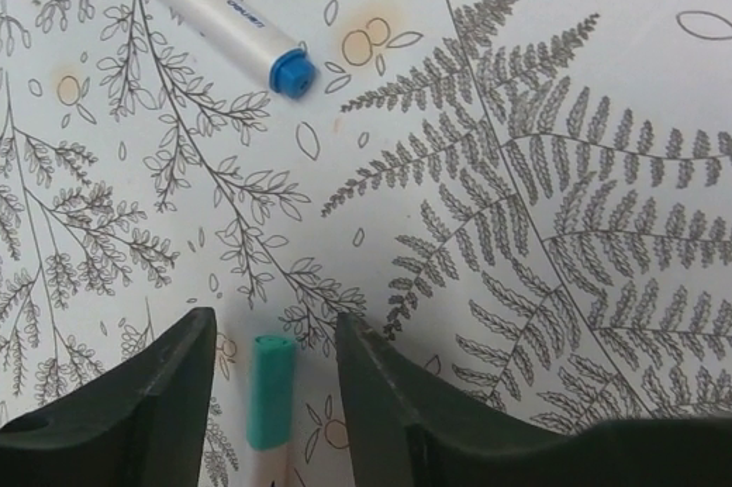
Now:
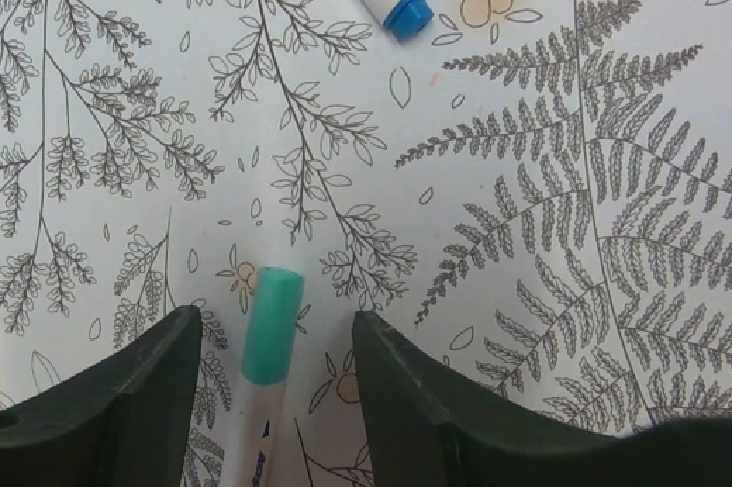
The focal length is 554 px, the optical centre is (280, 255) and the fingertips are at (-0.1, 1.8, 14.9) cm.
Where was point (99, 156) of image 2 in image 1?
[82, 265]
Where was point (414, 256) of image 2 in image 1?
[362, 298]
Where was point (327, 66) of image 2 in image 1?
[239, 140]
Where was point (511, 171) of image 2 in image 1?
[433, 193]
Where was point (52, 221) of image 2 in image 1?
[62, 327]
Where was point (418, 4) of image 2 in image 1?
[295, 64]
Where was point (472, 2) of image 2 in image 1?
[351, 42]
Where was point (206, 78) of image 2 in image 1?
[145, 177]
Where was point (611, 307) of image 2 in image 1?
[577, 309]
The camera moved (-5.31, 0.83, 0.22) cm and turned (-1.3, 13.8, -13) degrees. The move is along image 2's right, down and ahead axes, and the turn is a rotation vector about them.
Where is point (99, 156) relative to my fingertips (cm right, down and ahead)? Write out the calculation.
Match in image 1: (82, 265)
Lens distortion: small
With the camera's turn undone = (82, 265) rotated by (1.3, -13.8, 13) degrees = (-80, 186)
Parallax in x = -80 - 99 = -179 px
Pixels from centre = -80 - 280 = -360 px
Depth = (focal length * move right - pixels from centre * move ahead) / parallax = (554 * (-5.31) - (-360) * 0.22) / (-179) = (-2941.74 - (-79.2)) / (-179) = -2862.54 / (-179) = 16.0 cm
Right of the camera = (x - centre x) * depth / focal length = (99 - 280) * 16.0 / 554 = -5.2 cm
Down from the camera = (y - centre y) * depth / focal length = (156 - 255) * 16.0 / 554 = -2.9 cm
From the fingertips = (right, down, depth) - fingertips = (-5.2, -2.9, 16.0) - (-0.1, 1.8, 14.9) = (-5.1, -4.7, 1.1) cm
Would the fingertips close on that exact spot? no
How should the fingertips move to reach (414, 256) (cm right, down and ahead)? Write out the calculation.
Match in image 1: (362, 298)
Lens distortion: small
With the camera's turn undone = (362, 298) rotated by (1.3, -13.8, 13) degrees = (219, 287)
Parallax in x = 219 - 414 = -195 px
Pixels from centre = 219 - 280 = -61 px
Depth = (focal length * move right - pixels from centre * move ahead) / parallax = (554 * (-5.31) - (-61) * 0.22) / (-195) = (-2941.74 - (-13.42)) / (-195) = -2928.32 / (-195) = 15.0 cm
Right of the camera = (x - centre x) * depth / focal length = (414 - 280) * 15.0 / 554 = 3.6 cm
Down from the camera = (y - centre y) * depth / focal length = (256 - 255) * 15.0 / 554 = 0.0 cm
From the fingertips = (right, down, depth) - fingertips = (3.6, 0.0, 15.0) - (-0.1, 1.8, 14.9) = (3.7, -1.8, 0.1) cm
Would the fingertips close on that exact spot? maybe
